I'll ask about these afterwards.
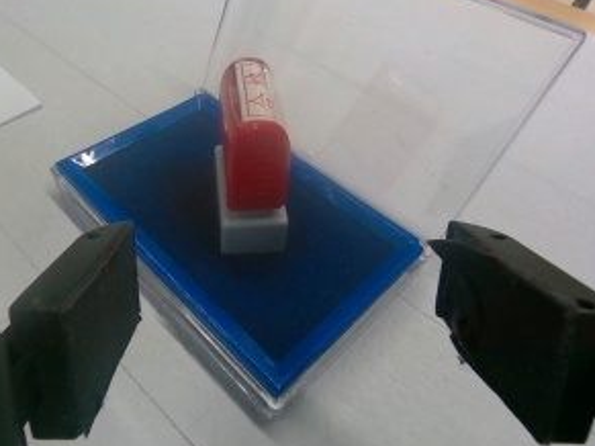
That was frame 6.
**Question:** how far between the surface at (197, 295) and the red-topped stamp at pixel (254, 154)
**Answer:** Approximately 5.2 cm.

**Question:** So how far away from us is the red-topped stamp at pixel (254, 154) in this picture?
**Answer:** Around 14.4 cm.

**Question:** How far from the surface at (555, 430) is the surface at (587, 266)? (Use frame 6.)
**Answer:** Approximately 15.6 cm.

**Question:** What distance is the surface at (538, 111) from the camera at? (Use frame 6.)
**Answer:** The depth is 28.1 cm.

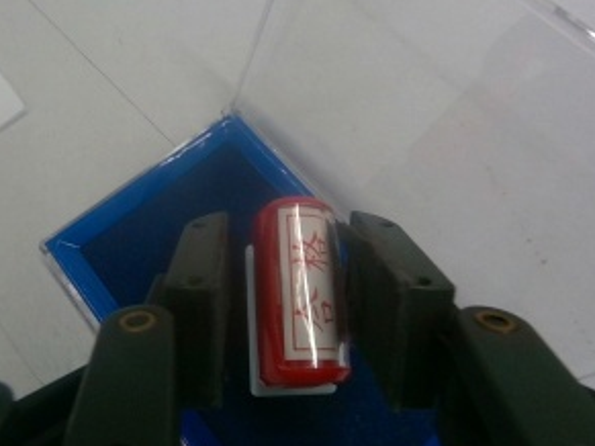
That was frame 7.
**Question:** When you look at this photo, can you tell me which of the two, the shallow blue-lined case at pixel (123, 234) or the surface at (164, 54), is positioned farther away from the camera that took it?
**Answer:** That's the surface at (164, 54).

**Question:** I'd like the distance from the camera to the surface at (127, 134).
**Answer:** It's about 17.8 cm away.

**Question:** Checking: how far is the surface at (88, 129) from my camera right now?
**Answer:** It's roughly 17.7 cm from the lens.

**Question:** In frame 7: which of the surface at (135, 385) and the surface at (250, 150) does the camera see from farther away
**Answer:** It's the surface at (250, 150).

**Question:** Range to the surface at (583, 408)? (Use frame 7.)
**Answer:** Close to 5.6 cm.

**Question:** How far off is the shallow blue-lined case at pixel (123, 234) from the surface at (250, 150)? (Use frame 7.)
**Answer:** ~5.4 cm

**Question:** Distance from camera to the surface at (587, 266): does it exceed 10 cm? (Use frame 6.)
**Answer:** yep

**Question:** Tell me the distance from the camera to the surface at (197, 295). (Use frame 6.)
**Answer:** Roughly 15.1 cm.

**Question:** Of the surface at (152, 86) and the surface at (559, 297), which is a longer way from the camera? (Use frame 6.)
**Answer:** That's the surface at (152, 86).

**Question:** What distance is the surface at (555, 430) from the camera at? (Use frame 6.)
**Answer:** It's 7.5 cm away.

